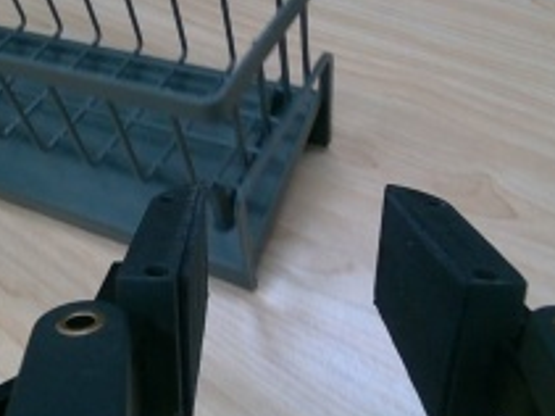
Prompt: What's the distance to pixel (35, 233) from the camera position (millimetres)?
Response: 280 millimeters

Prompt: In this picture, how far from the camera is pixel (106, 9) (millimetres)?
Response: 405 millimeters

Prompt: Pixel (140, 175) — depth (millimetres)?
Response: 263 millimeters

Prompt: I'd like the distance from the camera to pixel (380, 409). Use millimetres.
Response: 210 millimeters

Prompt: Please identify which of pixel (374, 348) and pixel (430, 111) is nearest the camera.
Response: Pixel (374, 348)

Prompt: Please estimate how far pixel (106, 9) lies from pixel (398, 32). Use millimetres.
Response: 206 millimeters

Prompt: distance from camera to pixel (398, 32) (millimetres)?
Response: 351 millimeters

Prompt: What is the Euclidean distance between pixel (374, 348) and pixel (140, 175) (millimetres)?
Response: 129 millimeters

